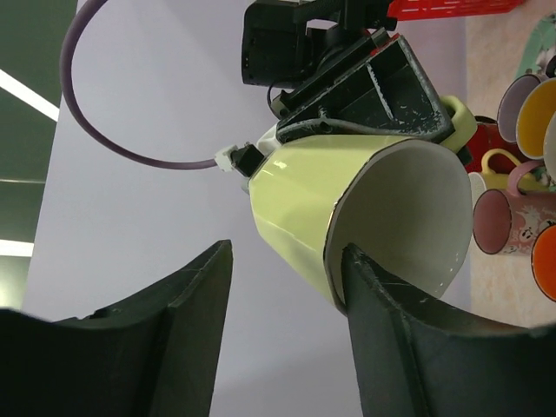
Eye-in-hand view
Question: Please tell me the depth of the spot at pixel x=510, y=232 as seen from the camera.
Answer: 15.9 inches.

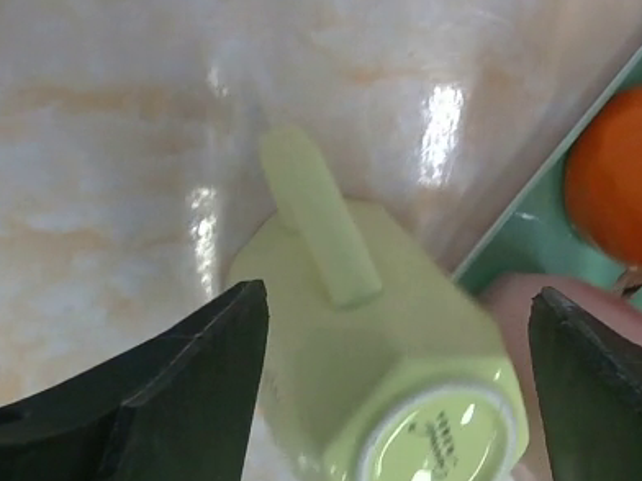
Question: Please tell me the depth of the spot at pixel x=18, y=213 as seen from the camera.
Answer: 9.1 inches.

